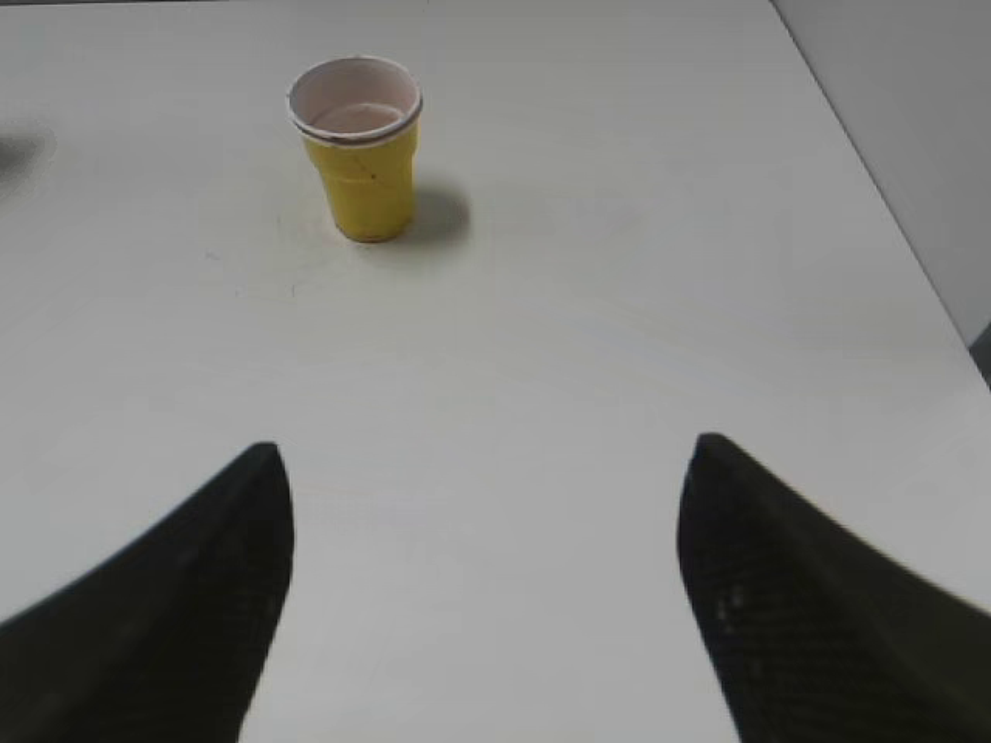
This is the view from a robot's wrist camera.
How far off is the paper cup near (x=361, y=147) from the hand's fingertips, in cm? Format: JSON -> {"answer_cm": 29.5}
